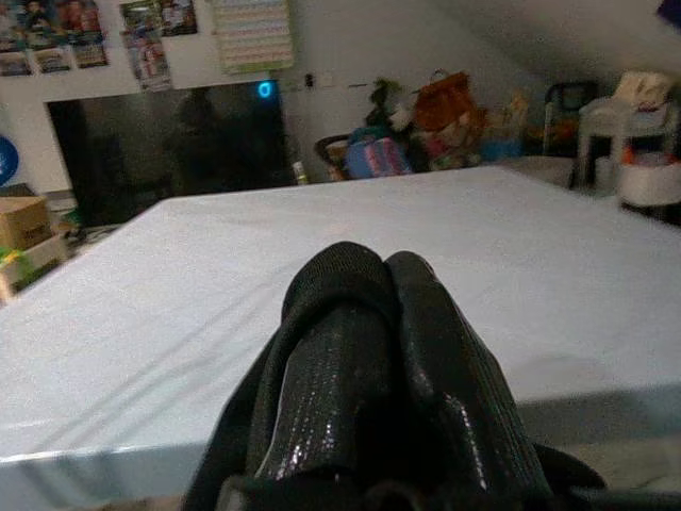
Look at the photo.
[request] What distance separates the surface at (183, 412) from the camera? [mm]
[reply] Maybe 261 millimeters.
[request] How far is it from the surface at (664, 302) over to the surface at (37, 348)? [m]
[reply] About 0.497 meters, straight-line.
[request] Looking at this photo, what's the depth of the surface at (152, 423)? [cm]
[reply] It's 25.5 centimeters away.
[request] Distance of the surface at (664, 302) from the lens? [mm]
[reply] Around 323 millimeters.
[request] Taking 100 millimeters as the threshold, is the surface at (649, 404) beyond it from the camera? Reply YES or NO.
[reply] YES
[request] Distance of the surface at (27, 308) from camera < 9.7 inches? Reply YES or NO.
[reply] NO
